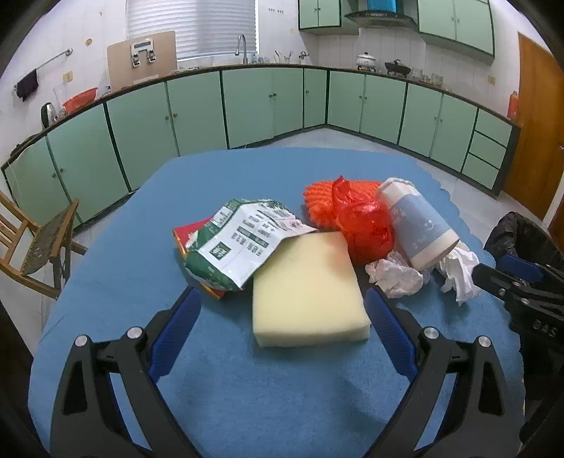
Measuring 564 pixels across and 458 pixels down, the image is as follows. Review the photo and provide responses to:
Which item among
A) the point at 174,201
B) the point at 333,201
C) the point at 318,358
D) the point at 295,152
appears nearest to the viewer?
the point at 318,358

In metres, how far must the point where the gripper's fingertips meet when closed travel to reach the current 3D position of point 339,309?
0.04

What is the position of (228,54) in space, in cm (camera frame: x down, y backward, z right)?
(-180.1, -159.4, -56.2)

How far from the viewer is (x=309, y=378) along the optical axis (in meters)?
0.12

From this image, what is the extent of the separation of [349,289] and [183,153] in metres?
1.65

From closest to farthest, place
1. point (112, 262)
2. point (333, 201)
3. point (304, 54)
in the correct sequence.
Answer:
point (333, 201)
point (112, 262)
point (304, 54)

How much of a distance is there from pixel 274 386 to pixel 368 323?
77mm

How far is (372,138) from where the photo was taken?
207.0 cm

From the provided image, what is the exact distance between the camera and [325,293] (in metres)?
0.14

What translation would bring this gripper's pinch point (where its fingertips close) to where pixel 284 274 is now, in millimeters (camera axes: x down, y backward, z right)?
(-4, -22, 1)

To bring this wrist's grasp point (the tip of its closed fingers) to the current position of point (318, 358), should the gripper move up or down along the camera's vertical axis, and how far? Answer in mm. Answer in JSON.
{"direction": "down", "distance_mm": 56}

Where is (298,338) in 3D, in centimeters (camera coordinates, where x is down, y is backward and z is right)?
(6.8, -12.6, 0.9)

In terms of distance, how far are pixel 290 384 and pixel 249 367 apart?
0.03m

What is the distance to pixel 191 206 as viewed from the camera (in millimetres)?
281

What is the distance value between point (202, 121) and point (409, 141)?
1907mm

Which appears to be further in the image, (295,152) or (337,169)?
(295,152)

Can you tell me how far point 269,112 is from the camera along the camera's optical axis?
1772 mm

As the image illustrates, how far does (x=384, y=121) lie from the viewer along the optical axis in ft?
6.11

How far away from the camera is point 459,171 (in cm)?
149.9

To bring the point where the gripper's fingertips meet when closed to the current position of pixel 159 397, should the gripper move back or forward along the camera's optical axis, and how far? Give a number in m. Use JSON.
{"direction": "back", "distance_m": 0.091}

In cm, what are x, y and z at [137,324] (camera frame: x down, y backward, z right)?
(8.4, -14.9, -13.2)

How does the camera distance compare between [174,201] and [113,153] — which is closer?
[174,201]

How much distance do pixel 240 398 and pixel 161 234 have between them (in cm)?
20.7

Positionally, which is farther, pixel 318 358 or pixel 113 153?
pixel 113 153

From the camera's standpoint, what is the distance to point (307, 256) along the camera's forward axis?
0.17m

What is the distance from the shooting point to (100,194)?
3.503 feet

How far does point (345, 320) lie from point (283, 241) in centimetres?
8.1
